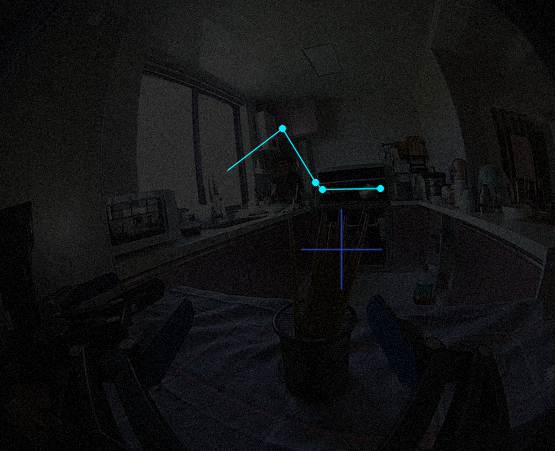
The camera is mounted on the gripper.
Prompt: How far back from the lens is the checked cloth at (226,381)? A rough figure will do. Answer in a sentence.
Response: In camera coordinates, the checked cloth at (226,381) has a depth of 0.2 metres.

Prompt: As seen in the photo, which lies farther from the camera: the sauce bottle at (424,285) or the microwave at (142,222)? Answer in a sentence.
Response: In this photo, of the sauce bottle at (424,285) and the microwave at (142,222), the more distant one is the sauce bottle.

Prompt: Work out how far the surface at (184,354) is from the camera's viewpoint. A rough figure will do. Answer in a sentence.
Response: The z-distance from the camera to the surface at (184,354) is 0.3 metres.

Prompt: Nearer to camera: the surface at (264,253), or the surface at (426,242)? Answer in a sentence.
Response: Depth-wise, of the surface at (264,253) and the surface at (426,242), the nearer is the surface at (264,253).

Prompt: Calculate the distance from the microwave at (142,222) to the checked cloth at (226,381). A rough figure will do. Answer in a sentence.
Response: The 3D distance between the microwave at (142,222) and the checked cloth at (226,381) comes to 0.8 metres.

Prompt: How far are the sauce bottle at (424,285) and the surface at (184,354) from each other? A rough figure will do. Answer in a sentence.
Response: The segment joining the sauce bottle at (424,285) and the surface at (184,354) has a length of 1.7 metres.

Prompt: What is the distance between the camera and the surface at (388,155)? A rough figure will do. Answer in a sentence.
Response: Judging by eye, the surface at (388,155) is 2.3 metres from the camera.

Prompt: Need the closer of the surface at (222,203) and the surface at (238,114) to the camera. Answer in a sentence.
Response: Looking at the surface at (222,203) and the surface at (238,114), what sits nearer the lens is the surface at (222,203).

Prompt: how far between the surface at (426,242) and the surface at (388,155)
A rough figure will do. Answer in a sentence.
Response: From the surface at (426,242) to the surface at (388,155) it is 1.2 metres.

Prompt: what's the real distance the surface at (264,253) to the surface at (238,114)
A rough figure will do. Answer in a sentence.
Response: The 3D distance between the surface at (264,253) and the surface at (238,114) comes to 1.9 metres.

